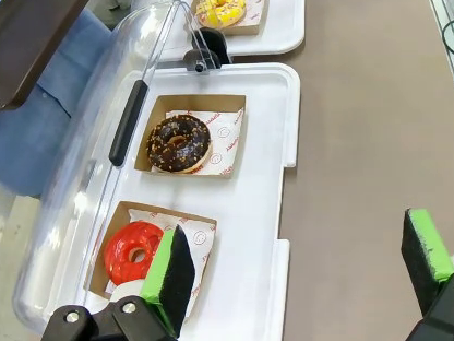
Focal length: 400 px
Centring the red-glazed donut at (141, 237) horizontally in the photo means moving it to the right.
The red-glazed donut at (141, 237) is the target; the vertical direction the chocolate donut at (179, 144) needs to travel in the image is down.
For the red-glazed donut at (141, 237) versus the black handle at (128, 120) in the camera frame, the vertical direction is down.
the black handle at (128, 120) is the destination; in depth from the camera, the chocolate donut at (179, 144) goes closer
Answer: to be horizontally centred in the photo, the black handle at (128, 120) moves right.
